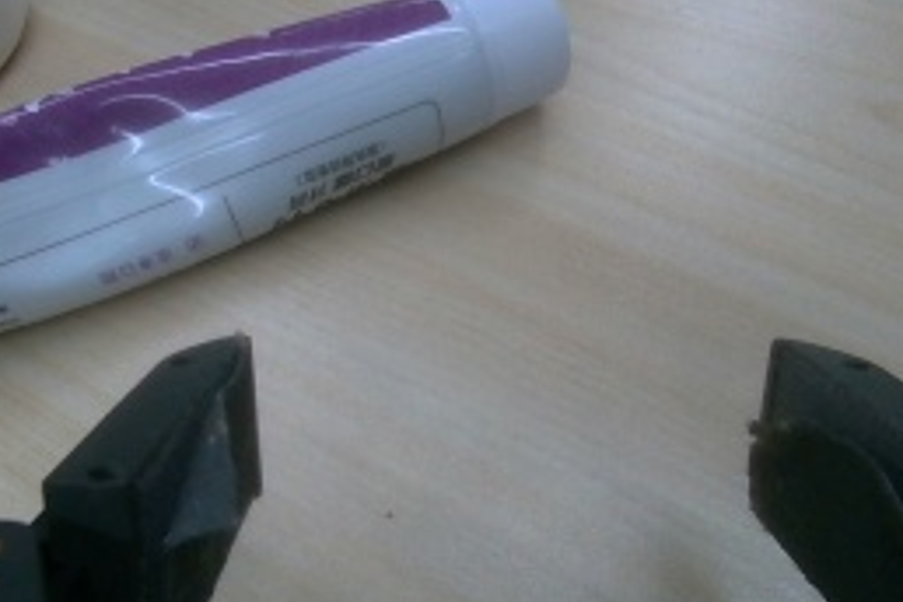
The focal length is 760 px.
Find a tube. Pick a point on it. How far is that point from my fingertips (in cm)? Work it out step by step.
Where the fingertips would meet: at (496, 376), depth ≈ 11.2 cm
Tube: at (141, 169), depth ≈ 13.6 cm
Ahead = object depth - fingertip depth = 13.6 - 11.2 = 2.4 cm
Right of the fingertips ≈ -6.1 cm
Down from the fingertips ≈ -3.6 cm
Total distance = √(ahead² + right² + down²) = √(2.4² + (-6.1)² + (-3.6)²) = 7.5 cm
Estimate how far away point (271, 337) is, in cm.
14.6
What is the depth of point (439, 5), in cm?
14.7
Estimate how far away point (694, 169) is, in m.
0.164
